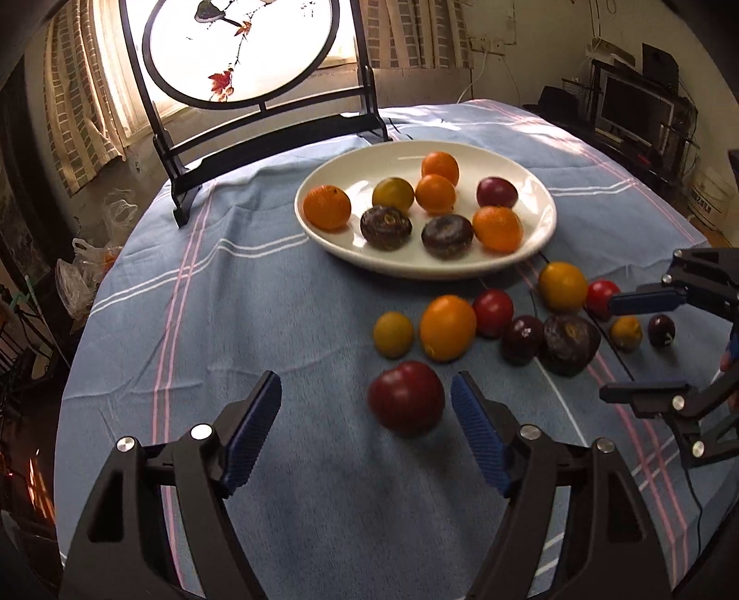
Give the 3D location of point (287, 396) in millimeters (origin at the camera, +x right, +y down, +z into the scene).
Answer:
(-48, 57, 163)

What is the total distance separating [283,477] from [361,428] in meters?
0.052

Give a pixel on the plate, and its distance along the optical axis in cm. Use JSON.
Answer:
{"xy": [545, 222], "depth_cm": 20.6}

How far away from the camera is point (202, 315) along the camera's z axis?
0.215 meters

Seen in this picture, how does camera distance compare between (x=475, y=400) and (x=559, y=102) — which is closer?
(x=475, y=400)

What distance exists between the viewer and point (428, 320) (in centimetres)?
15.9

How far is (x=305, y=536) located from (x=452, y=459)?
0.088 metres

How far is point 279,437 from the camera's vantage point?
14.5 centimetres

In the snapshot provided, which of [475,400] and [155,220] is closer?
[475,400]

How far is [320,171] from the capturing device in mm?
295

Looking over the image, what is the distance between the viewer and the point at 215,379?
168 millimetres

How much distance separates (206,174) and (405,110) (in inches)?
18.67

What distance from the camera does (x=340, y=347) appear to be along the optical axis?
0.181 m

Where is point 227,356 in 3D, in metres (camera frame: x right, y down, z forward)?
(-0.096, 0.036, 0.177)

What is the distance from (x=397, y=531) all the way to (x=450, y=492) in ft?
0.109

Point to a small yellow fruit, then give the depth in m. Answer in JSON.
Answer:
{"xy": [393, 333], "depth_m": 0.166}

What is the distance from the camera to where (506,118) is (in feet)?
1.629

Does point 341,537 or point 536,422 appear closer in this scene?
point 341,537

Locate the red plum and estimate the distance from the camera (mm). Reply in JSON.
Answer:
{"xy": [407, 398], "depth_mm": 124}

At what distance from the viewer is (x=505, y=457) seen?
2.51 inches
